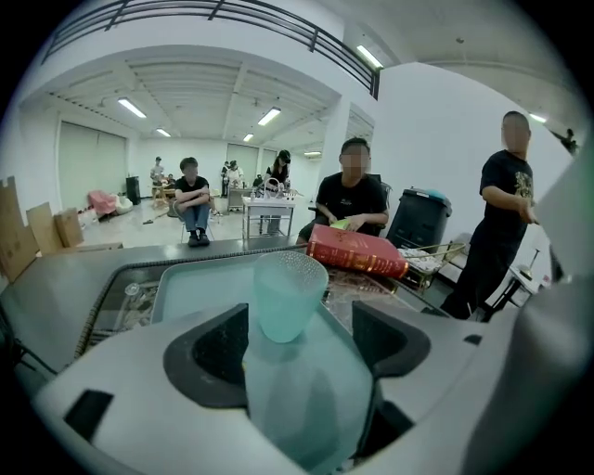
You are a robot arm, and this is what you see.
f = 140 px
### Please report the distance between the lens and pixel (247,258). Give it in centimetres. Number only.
30.9

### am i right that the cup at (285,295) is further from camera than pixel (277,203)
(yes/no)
no

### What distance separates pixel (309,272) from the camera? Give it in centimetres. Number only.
14.7

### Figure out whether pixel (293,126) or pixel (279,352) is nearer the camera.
pixel (279,352)

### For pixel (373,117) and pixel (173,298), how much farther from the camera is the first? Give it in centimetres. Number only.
181.1

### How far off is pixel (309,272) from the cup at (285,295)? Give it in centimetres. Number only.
4.1

